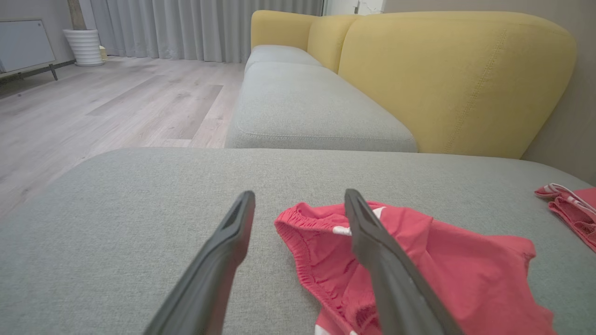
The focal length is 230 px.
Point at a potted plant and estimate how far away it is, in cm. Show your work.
Position in the image: (81, 36)
Edge pixels: (66, 39), (92, 29)
Apparent size = sqrt((92 - 66)^2 + (39 - 29)^2) = 28 px
Physical size ≈ 28.7 cm
Depth = focal length * physical size / apparent size = 230 * 28.7 / 28 = 235.8 cm
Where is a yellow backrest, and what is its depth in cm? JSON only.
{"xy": [464, 71], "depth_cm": 57.3}
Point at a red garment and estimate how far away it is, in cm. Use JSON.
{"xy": [472, 264], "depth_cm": 17.3}
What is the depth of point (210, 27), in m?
3.110
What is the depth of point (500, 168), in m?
0.463
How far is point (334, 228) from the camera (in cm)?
18.5
